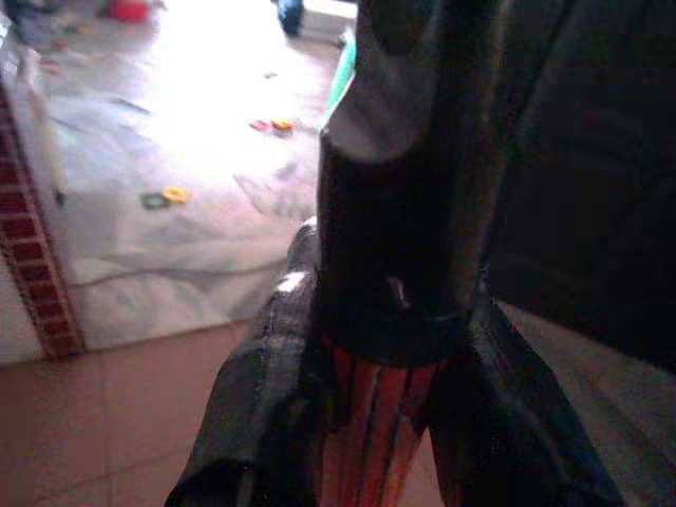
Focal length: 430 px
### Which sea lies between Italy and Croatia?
The Adriatic Sea

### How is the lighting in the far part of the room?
Very bright and washed out

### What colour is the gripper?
Black

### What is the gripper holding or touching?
It seems to be holding a red, ribbed object between its dark fingers.

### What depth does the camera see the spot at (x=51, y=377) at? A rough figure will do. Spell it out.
eight hundred forty-one millimetres

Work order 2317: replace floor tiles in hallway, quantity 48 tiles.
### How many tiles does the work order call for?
The work order calls for 48 tiles.

